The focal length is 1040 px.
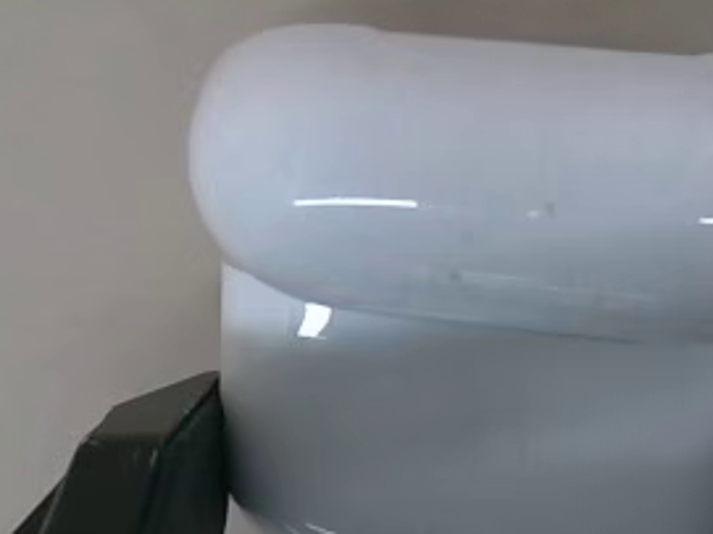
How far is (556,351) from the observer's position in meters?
0.081

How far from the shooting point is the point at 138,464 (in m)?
0.079

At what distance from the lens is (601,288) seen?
2.93 inches

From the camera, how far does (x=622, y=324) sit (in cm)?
7.6

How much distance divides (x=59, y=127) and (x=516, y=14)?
4.3cm

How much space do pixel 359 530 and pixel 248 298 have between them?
0.022m

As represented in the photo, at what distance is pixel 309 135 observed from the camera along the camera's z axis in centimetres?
7.8

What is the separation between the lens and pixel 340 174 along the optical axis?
7.7cm

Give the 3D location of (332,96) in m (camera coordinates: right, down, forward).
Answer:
(-0.002, -0.013, 0.079)

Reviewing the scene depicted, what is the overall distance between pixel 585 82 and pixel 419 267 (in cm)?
1.9

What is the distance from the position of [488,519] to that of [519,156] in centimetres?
3.1

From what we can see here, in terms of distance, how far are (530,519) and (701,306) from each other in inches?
0.93

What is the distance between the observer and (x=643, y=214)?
7.3cm

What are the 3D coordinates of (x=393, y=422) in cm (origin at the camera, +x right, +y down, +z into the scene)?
(0.3, 1.3, 8.6)

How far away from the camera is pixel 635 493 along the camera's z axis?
0.083 m

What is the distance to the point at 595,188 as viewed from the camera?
2.89 inches

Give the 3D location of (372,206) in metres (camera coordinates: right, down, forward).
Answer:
(0.001, -0.004, 0.076)
